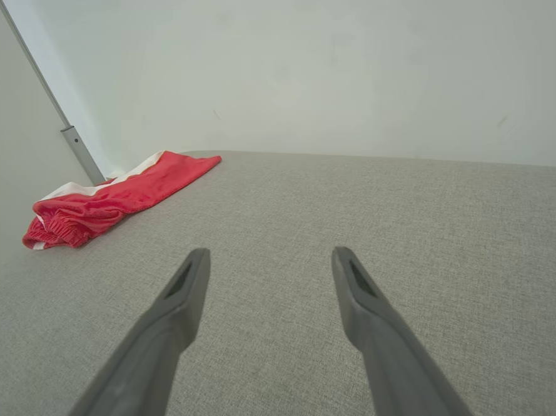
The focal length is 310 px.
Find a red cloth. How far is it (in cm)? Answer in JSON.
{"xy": [77, 214], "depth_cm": 35.5}
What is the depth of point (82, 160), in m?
1.03
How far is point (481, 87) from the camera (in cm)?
43.4
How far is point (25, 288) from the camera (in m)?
0.34
